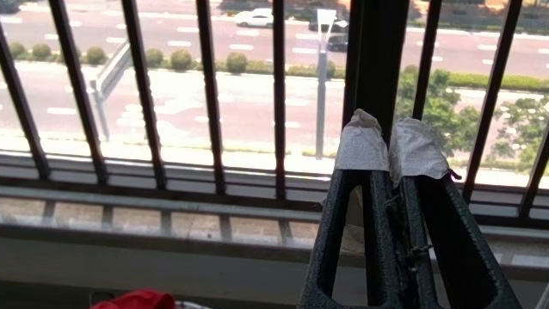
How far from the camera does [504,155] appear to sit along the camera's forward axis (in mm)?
1070

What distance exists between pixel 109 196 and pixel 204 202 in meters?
0.20

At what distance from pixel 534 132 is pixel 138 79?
741 millimetres

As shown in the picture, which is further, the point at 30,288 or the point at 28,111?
the point at 30,288

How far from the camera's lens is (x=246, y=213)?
1.18 m

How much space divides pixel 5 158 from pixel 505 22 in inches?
41.33

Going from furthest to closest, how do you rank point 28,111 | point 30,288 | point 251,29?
1. point 30,288
2. point 28,111
3. point 251,29

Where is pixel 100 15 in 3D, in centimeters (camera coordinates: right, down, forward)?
(-29.8, -24.1, 101.9)

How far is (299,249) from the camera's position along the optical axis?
1115 mm

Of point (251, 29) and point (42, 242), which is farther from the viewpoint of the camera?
point (42, 242)

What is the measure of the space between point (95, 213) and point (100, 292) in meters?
0.24

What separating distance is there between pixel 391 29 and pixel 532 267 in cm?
53.5

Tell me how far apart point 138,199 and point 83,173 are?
12.9cm

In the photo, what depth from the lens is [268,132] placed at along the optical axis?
1.14 metres

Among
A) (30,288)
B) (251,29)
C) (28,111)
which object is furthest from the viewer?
(30,288)

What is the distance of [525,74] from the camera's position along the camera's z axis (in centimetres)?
94.3

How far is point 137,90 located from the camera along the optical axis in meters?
1.11

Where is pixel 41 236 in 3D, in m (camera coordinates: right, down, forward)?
(-0.475, 0.169, 1.225)

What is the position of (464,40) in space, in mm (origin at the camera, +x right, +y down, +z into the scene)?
(323, -195, 925)

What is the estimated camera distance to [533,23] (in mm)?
879

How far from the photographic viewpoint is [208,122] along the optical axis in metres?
1.08

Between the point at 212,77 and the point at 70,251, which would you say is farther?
the point at 70,251

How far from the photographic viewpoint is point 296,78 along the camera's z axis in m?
1.05
